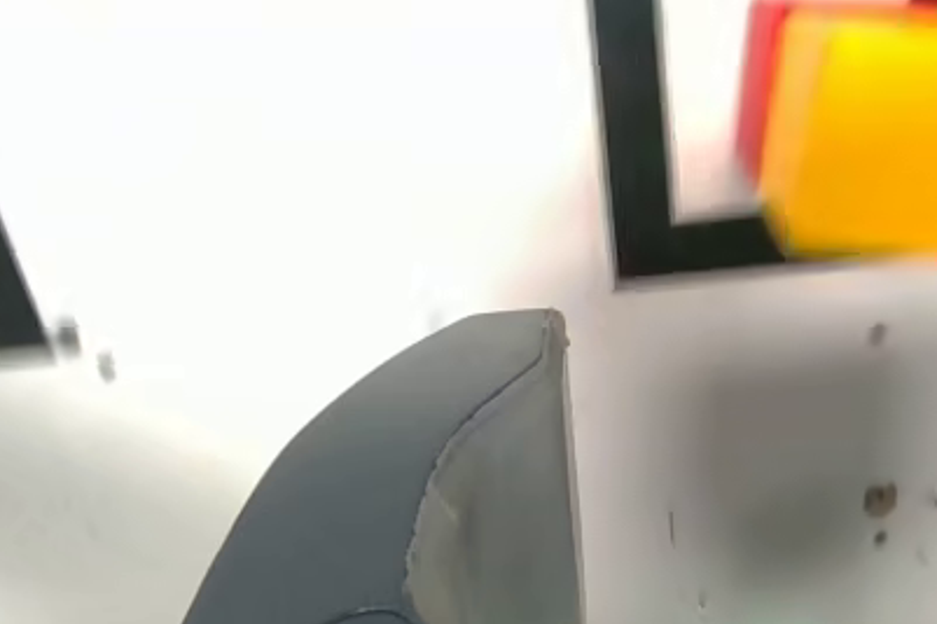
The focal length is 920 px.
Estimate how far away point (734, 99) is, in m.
0.233
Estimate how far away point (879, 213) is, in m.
0.162
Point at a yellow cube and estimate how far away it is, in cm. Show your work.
Pixel: (905, 127)
Edge pixels: (900, 252), (921, 24)
Apparent span = √((921 - 900)² + (252 - 24)²) = 229 px
Physical span ≈ 3.8 cm
Distance = focal length · physical span / apparent span = 920 · 3.8 / 229 = 15.3 cm
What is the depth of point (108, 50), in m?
0.235
